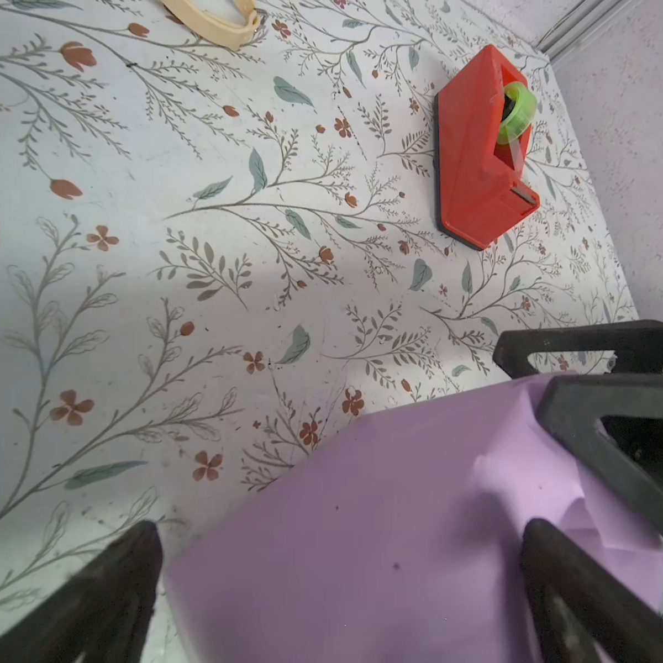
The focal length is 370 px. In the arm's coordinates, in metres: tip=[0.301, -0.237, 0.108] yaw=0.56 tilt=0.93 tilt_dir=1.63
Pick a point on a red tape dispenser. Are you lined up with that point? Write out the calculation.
Red tape dispenser: at (484, 104)
Spot straight below the gripper: (219, 503)
Offset right in the picture ~ 0.181 m
Offset up in the picture ~ 0.288 m
Picture right, in the arm's axes = (cos(yaw), sin(yaw)) = (cos(0.56), sin(0.56)) = (0.847, 0.531)
Picture up, in the arm's axes = (-sin(yaw), cos(yaw)) = (-0.531, 0.847)
Move = offset right * picture right + offset up * picture up = 0.181 * (0.847, 0.531) + 0.288 * (-0.531, 0.847) = (0.000, 0.340) m
Goal = tip + move = (0.301, -0.237) + (0.000, 0.340) = (0.301, 0.103) m
Distance to move = sqrt(0.000**2 + 0.340**2) = 0.340 m
Lined up (within 0.02 m)? 0.340 >= 0.02, so no
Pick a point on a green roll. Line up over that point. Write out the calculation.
Green roll: at (521, 104)
Spot straight below the gripper: (219, 503)
Offset right in the picture ~ 0.202 m
Offset up in the picture ~ 0.281 m
Picture right, in the arm's axes = (cos(yaw), sin(yaw)) = (cos(0.56), sin(0.56)) = (0.847, 0.531)
Picture up, in the arm's axes = (-sin(yaw), cos(yaw)) = (-0.531, 0.847)
Move = offset right * picture right + offset up * picture up = 0.202 * (0.847, 0.531) + 0.281 * (-0.531, 0.847) = (0.022, 0.345) m
Goal = tip + move = (0.301, -0.237) + (0.022, 0.345) = (0.323, 0.108) m
Distance to move = sqrt(0.022**2 + 0.345**2) = 0.346 m
Lined up to begin with (within 0.02 m)? 0.346 >= 0.02, so no
